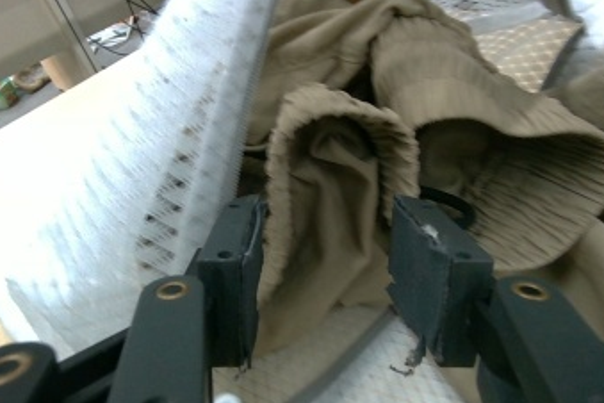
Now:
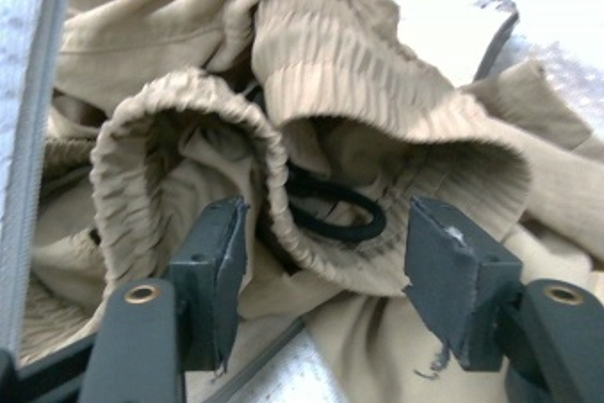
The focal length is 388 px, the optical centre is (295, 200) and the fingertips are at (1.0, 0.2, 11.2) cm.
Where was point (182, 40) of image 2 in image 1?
[303, 67]
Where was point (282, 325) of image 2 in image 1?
[374, 314]
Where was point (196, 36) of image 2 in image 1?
[315, 64]
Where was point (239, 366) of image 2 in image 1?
[338, 353]
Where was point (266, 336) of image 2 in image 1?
[360, 324]
